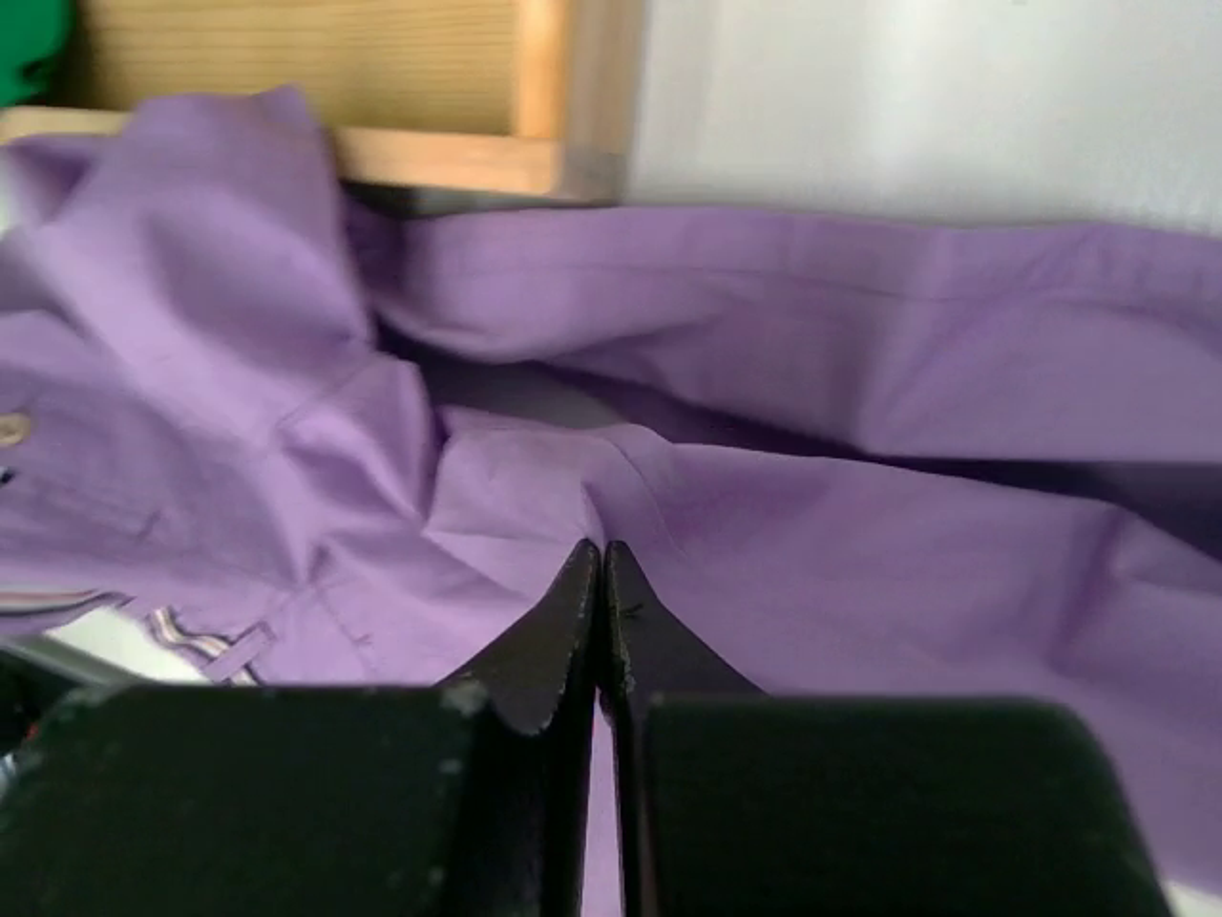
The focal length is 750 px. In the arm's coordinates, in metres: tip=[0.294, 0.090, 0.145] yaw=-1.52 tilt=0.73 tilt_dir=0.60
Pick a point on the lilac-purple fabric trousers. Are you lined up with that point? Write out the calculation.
Lilac-purple fabric trousers: pixel (919, 467)
Spot straight below the gripper: (707, 462)
Gap right in the picture ≈ 0.054 m
Gap up in the picture ≈ -0.004 m
Picture right, in the arm's axes = (cos(yaw), sin(yaw)) = (cos(-1.52), sin(-1.52)) = (0.051, -0.999)
Picture up, in the arm's axes = (-sin(yaw), cos(yaw)) = (0.999, 0.051)
Move = gap right × picture right + gap up × picture up = 0.054 × (0.051, -0.999) + (-0.004) × (0.999, 0.051) = (-0.001, -0.054) m
Goal = tip + move = (0.294, 0.090) + (-0.001, -0.054) = (0.293, 0.036) m
Distance to move = √((-0.001)² + (-0.054)²) = 0.054 m
Lined up (within 0.02 m)? 0.054 ≥ 0.02, so no
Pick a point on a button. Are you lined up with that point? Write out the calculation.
Button: pixel (14, 425)
Spot straight below the gripper: (707, 462)
Gap right in the picture ≈ -0.299 m
Gap up in the picture ≈ -0.016 m, after correcting for the viewing angle (in raw pixels, the point is above the landing spot)
Picture right, in the arm's axes = (cos(yaw), sin(yaw)) = (cos(-1.52), sin(-1.52)) = (0.051, -0.999)
Picture up, in the arm's axes = (-sin(yaw), cos(yaw)) = (0.999, 0.051)
Move = gap right × picture right + gap up × picture up = -0.299 × (0.051, -0.999) + (-0.016) × (0.999, 0.051) = (-0.031, 0.298) m
Goal = tip + move = (0.294, 0.090) + (-0.031, 0.298) = (0.263, 0.388) m
Distance to move = √((-0.031)² + 0.298²) = 0.300 m
Lined up (within 0.02 m)? 0.300 ≥ 0.02, so no
